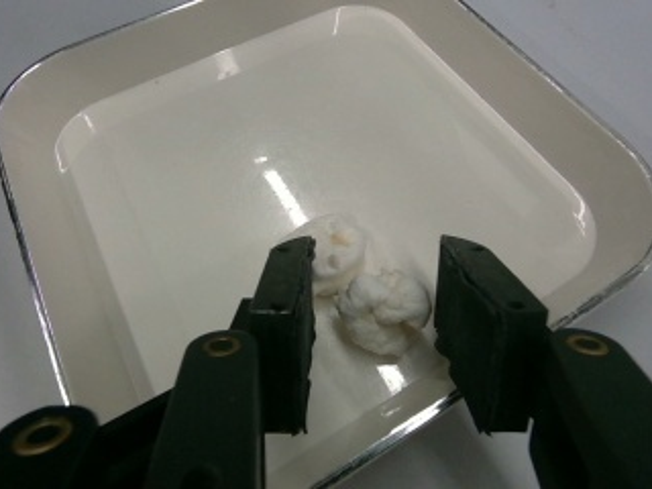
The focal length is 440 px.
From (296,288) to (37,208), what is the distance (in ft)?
0.31

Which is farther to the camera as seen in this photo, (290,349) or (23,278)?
(23,278)

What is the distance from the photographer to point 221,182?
137 millimetres

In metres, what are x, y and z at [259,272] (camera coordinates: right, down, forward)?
(-0.018, 0.008, 0.122)

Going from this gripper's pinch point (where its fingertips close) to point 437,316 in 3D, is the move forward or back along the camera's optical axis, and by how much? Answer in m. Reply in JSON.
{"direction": "back", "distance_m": 0.018}

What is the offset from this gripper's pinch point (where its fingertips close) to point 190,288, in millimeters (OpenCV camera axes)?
(-48, 3, 8)

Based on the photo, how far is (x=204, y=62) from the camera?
0.16 m

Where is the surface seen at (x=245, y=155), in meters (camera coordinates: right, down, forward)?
(-0.025, -0.028, 0.141)

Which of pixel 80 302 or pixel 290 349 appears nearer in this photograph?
pixel 290 349

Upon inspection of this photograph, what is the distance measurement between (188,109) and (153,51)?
0.96 inches

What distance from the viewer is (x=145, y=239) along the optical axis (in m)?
0.13

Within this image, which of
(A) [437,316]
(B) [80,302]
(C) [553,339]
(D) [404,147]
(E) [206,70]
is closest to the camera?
(C) [553,339]

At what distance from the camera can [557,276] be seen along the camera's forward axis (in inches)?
4.58

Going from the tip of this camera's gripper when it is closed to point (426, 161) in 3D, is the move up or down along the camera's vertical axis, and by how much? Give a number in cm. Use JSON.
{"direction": "up", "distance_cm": 3.4}

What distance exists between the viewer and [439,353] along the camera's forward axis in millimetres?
108

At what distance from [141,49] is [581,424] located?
164 millimetres

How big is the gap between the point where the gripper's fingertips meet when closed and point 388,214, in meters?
0.03

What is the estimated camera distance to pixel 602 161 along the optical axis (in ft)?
0.40

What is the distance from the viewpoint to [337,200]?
0.13m

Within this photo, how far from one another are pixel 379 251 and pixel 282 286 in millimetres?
52

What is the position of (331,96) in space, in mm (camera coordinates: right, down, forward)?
(2, -51, 152)

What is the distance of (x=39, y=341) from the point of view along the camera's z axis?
0.12 meters

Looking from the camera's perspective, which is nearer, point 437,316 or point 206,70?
point 437,316

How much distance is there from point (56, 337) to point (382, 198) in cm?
9.1

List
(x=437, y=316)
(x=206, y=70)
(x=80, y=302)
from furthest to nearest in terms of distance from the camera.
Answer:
(x=206, y=70) → (x=80, y=302) → (x=437, y=316)

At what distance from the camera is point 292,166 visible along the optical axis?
0.14 meters

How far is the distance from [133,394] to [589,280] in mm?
114
